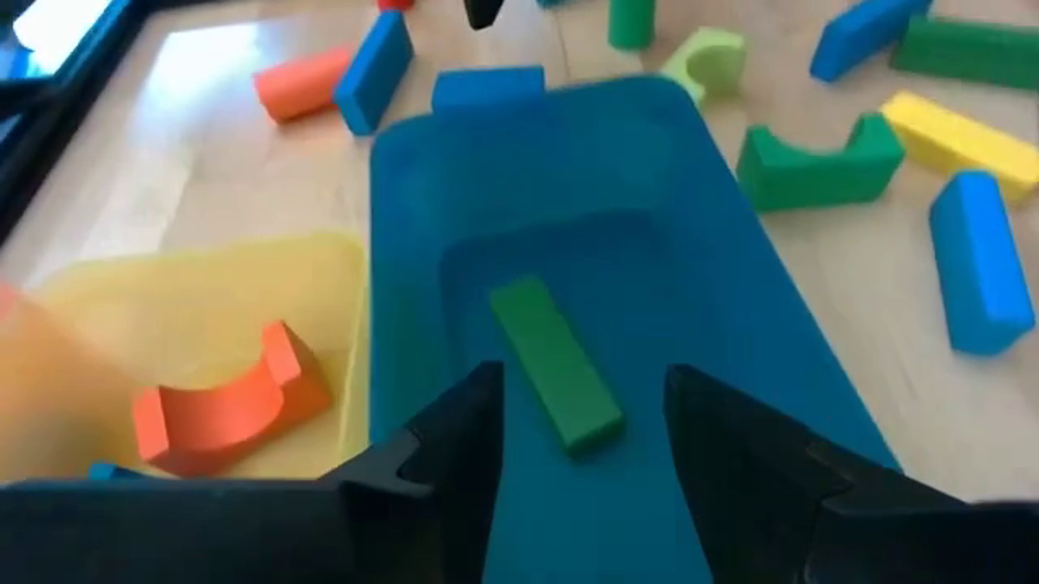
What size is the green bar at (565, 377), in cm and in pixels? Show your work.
True size ≈ 7.5 cm
Endpoints: (515, 281), (600, 443)
Size in pixels = √((600 − 515)² + (443 − 281)²) = 183 px
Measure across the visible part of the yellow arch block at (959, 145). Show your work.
True size ≈ 2.8 cm
Endpoints: (948, 173), (971, 120)
Size in pixels = √((971 − 948)² + (173 − 120)²) = 58 px
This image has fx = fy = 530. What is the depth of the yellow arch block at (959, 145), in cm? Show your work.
Depth = focal length × true size / size in pixels = 530 × 2.8 / 58 = 25.6 cm
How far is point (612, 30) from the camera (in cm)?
33.3
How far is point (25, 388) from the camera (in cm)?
17.7
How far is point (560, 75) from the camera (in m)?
0.329
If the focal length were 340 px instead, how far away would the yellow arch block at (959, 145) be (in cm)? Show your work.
Depth = focal length × true size / size in pixels = 340 × 2.8 / 58 = 16.4 cm
